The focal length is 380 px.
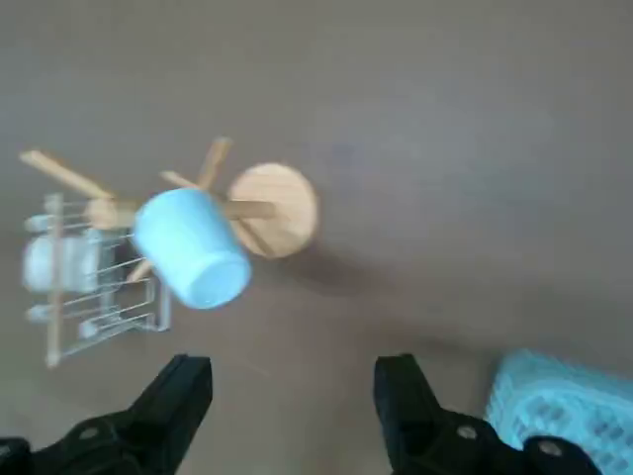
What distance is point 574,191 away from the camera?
50.2 cm

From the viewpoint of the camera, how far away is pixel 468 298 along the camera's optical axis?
1.811 feet

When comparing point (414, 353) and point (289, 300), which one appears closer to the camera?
point (414, 353)

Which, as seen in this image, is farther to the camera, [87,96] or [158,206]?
[87,96]

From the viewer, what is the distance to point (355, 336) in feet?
1.98

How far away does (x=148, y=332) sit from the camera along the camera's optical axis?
2.341 feet

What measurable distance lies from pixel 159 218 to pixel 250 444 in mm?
532

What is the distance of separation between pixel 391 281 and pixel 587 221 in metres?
0.27

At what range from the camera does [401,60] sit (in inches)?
21.38

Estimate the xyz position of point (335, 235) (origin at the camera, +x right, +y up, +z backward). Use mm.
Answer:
(25, 10, -596)

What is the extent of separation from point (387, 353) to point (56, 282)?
49.4 cm

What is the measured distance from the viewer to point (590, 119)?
0.49 metres

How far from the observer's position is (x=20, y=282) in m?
0.79

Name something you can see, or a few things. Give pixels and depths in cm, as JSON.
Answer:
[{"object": "blue IKEA cup", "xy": [191, 246], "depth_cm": 29.2}, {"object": "wooden cup rack", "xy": [266, 209], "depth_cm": 57.4}]

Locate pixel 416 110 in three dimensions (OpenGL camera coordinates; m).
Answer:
(0.139, 0.187, -0.545)

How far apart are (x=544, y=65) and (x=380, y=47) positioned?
219 millimetres

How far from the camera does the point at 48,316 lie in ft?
1.87

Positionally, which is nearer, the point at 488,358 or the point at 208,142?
the point at 488,358
